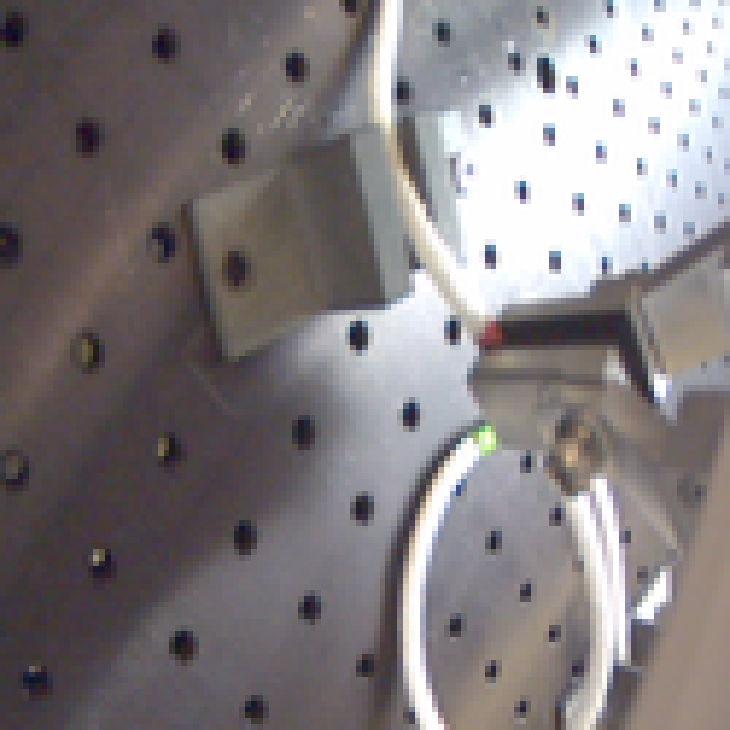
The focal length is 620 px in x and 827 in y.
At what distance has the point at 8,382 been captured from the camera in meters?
0.11

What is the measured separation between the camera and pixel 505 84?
0.20 metres

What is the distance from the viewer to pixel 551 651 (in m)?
0.22

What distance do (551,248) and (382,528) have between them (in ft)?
0.33

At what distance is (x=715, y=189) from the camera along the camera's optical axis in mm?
309

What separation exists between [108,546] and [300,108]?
0.298ft

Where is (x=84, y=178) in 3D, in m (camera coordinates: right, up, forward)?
(-0.059, 0.030, 0.118)

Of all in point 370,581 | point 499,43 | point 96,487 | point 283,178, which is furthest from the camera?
point 499,43

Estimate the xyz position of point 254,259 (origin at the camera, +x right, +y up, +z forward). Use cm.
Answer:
(-2.5, 1.8, 13.9)

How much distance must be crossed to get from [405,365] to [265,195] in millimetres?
55

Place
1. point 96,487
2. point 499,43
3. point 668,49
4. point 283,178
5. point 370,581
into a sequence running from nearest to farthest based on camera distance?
1. point 96,487
2. point 283,178
3. point 370,581
4. point 499,43
5. point 668,49

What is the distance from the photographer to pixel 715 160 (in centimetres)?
30.9

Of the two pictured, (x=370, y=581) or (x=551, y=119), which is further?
(x=551, y=119)

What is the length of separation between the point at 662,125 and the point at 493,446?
0.17m

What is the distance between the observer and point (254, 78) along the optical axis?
141 millimetres

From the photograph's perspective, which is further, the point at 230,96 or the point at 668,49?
the point at 668,49

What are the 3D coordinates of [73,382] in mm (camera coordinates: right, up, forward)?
(-61, -3, 118)

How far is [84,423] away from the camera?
119 mm

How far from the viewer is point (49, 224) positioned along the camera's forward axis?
0.374 feet

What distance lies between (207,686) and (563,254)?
0.16 m

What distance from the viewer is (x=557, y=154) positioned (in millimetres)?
213

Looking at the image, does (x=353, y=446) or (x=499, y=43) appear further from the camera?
(x=499, y=43)

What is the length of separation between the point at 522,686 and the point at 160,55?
19.3 centimetres
